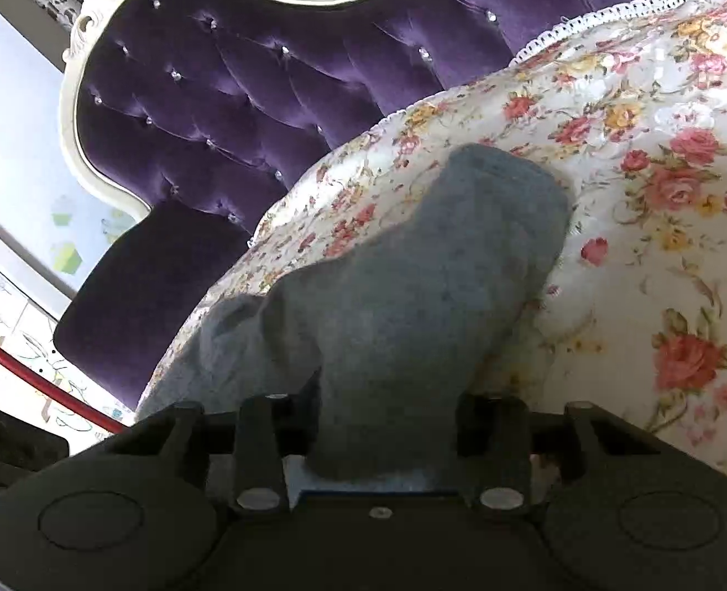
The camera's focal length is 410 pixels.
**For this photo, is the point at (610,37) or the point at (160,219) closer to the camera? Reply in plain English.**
That would be the point at (610,37).

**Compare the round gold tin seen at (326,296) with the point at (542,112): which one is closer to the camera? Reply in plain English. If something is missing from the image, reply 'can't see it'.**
can't see it

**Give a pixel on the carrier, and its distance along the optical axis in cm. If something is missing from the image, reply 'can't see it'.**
can't see it

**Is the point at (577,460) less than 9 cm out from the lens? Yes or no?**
yes

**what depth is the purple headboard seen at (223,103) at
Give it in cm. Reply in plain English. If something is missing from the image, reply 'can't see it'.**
Depth: 51.8 cm.

